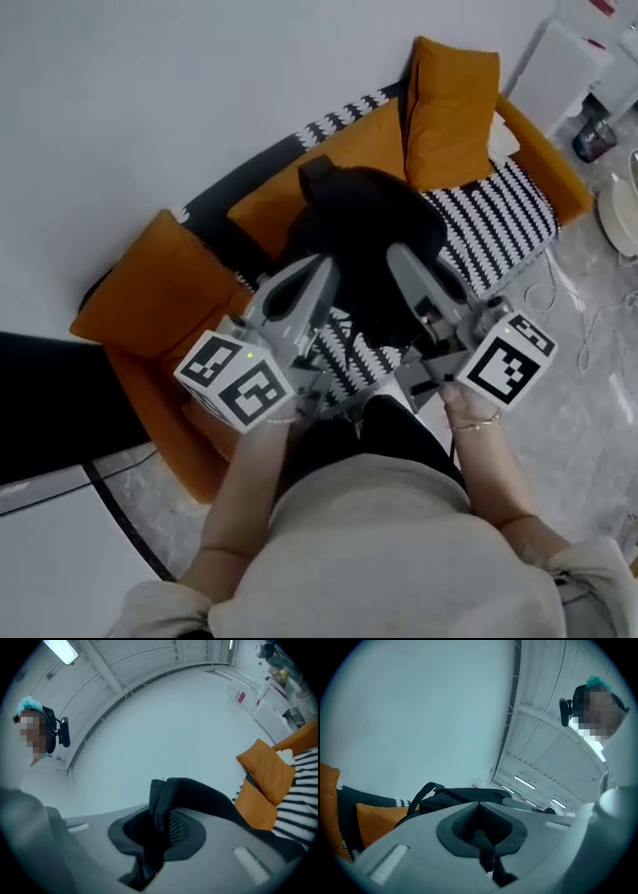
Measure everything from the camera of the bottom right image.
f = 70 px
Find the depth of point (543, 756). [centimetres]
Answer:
189.0 centimetres
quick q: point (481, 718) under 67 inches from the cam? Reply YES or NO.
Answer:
YES
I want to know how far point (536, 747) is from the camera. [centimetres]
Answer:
181.8 centimetres
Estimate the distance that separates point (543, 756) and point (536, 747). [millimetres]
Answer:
410 millimetres
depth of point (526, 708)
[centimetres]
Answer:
108.3 centimetres
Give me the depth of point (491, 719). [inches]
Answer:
40.0 inches
